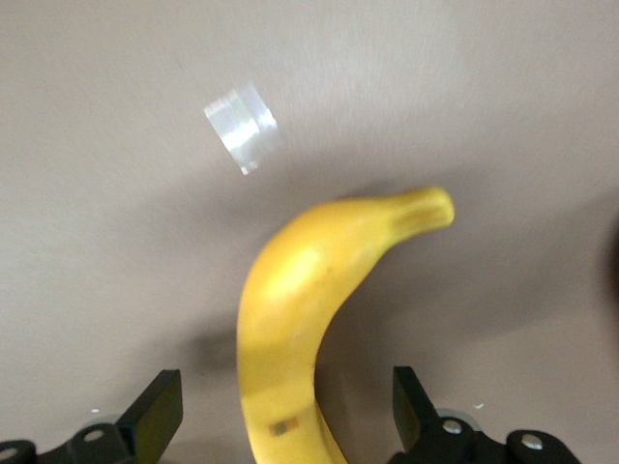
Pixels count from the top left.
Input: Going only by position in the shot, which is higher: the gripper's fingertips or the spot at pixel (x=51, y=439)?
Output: The gripper's fingertips
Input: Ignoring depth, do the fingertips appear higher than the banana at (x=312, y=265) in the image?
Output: No
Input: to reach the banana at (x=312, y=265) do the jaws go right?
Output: Yes
